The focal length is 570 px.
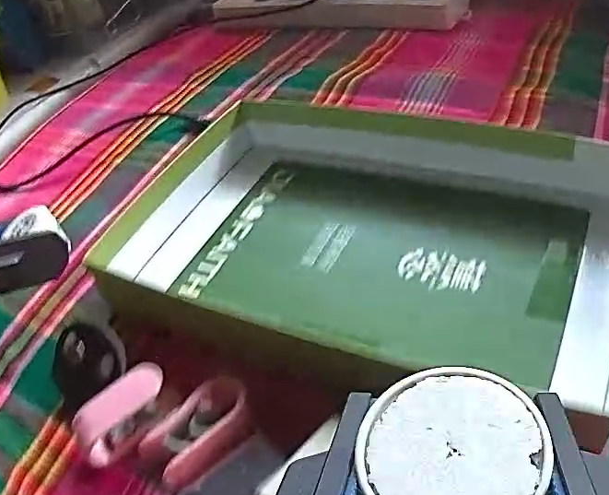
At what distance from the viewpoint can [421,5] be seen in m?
0.45

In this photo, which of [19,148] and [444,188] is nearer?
[444,188]

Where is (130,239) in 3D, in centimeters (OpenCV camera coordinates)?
(-9.2, -0.5, 28.8)

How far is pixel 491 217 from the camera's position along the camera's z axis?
0.27 metres

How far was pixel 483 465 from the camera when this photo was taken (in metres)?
0.09

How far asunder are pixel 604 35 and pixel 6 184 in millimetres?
515

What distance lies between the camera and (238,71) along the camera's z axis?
468mm

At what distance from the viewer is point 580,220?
25.3cm

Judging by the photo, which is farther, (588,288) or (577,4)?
(577,4)

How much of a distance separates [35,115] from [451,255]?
0.46 metres

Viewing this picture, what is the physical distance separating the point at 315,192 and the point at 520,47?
23.2cm

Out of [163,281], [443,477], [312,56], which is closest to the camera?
[443,477]

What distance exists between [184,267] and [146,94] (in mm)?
245

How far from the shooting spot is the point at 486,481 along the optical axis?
0.08 meters

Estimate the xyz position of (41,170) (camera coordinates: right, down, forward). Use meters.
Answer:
(-0.216, -0.062, 0.423)

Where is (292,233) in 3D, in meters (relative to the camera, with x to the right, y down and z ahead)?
(-0.006, -0.007, 0.293)

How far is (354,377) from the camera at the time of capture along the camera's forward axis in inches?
8.08

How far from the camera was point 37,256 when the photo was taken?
19.3 cm

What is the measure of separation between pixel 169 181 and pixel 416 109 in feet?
0.55

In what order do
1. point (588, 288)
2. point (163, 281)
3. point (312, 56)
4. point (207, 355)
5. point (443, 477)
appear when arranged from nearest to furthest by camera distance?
point (443, 477) < point (588, 288) < point (207, 355) < point (163, 281) < point (312, 56)

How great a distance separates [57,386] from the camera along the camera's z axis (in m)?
0.25

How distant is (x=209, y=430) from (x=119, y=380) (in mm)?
53
